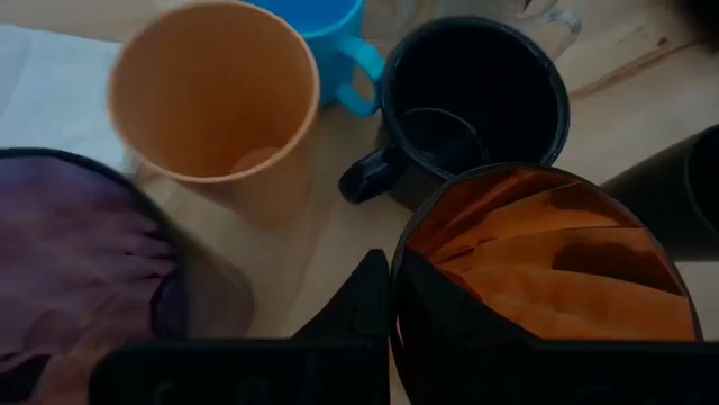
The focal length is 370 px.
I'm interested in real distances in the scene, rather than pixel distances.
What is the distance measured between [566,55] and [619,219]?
32.7cm

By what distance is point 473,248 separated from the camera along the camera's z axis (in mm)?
139

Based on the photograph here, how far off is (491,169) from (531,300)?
5.7 cm

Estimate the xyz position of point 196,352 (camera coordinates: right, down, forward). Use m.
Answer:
(-0.015, 0.014, 0.033)

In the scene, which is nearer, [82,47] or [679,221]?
[679,221]

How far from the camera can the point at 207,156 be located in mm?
199

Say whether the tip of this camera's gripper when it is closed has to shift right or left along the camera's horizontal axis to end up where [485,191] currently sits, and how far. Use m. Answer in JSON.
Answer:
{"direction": "right", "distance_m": 0.031}

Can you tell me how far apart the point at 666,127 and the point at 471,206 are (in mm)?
367

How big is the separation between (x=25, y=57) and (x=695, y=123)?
24.84 inches

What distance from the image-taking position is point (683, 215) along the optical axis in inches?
7.81

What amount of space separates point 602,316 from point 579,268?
0.056 feet

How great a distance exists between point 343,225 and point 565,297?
159mm

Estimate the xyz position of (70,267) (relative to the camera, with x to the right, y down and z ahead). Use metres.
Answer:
(-0.076, 0.016, 0.093)

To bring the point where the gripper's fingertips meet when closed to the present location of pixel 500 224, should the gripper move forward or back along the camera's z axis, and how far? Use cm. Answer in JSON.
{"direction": "forward", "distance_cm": 2.2}

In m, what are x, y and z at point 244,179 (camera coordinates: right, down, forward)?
(-0.041, -0.009, 0.128)

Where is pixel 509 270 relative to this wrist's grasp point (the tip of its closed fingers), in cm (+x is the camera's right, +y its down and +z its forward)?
(4.6, 0.6, 2.9)

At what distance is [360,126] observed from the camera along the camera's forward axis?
11.11 inches

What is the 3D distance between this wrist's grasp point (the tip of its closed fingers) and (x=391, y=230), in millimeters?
155

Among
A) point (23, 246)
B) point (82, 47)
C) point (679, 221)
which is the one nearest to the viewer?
point (23, 246)

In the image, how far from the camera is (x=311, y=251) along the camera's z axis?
0.255 m

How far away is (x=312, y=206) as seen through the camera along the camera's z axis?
0.263 m

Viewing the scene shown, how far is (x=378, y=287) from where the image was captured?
77mm

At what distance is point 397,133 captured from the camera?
0.589 ft

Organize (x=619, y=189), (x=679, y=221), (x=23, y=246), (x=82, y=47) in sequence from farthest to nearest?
(x=82, y=47) → (x=619, y=189) → (x=679, y=221) → (x=23, y=246)

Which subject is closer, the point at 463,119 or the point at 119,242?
the point at 119,242

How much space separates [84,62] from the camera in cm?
31.0

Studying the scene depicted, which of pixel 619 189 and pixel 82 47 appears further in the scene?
pixel 82 47
